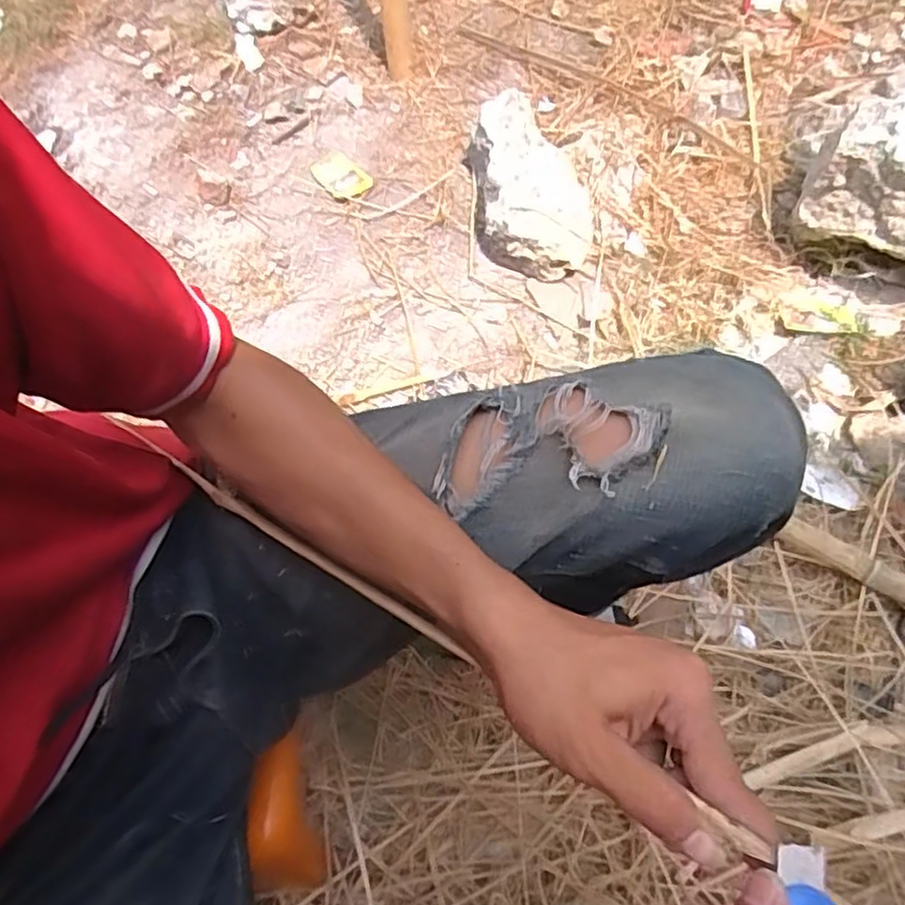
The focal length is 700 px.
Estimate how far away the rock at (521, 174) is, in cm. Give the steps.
Opposite edges: (513, 88), (544, 281)
Actual span: about 30.3 cm
Apparent span = sqrt((544 - 513)^2 + (281 - 88)^2) = 195 px
Depth = focal length * actual span / apparent span = 700 * 30.3 / 195 = 108.8 cm
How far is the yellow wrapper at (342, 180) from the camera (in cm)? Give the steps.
Opposite edges: (323, 160), (360, 196)
Actual span: about 8.6 cm
Apparent span = sqrt((360 - 323)^2 + (196 - 160)^2) = 52 px
Depth = focal length * actual span / apparent span = 700 * 8.6 / 52 = 115.8 cm
